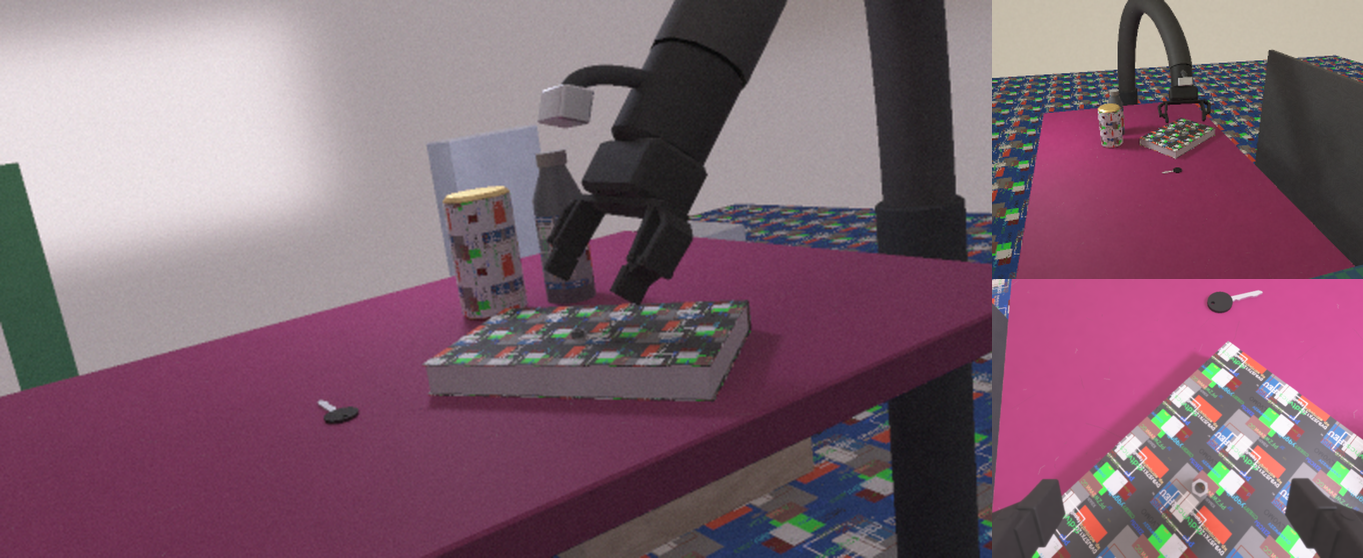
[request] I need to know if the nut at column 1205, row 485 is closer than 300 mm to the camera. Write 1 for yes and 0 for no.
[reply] 1
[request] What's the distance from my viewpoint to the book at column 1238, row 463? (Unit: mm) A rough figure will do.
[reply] The camera is 151 mm from the book at column 1238, row 463.
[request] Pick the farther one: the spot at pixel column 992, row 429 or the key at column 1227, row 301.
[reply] I'd go with the spot at pixel column 992, row 429.
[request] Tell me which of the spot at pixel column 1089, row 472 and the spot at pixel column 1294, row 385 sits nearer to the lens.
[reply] Looks like the spot at pixel column 1089, row 472.
